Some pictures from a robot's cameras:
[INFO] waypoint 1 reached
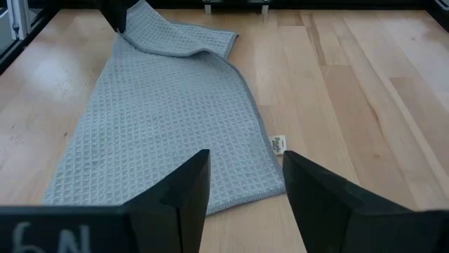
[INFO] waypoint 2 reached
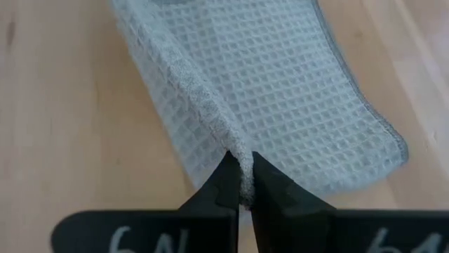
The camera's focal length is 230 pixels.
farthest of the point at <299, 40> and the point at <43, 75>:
point at <299, 40>
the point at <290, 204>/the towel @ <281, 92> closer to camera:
point at <290, 204>
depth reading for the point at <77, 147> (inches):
5.5
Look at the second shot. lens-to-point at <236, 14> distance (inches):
6.9
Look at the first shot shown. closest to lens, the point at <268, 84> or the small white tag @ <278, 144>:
small white tag @ <278, 144>
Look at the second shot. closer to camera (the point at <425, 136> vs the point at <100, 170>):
point at <100, 170>
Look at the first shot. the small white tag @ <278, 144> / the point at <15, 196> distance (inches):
10.8
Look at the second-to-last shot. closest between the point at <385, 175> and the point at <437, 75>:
point at <385, 175>
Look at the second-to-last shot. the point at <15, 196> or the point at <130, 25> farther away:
point at <130, 25>
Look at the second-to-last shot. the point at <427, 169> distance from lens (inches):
9.4
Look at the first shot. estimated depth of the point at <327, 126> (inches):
10.7
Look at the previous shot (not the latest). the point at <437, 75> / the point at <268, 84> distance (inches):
9.8
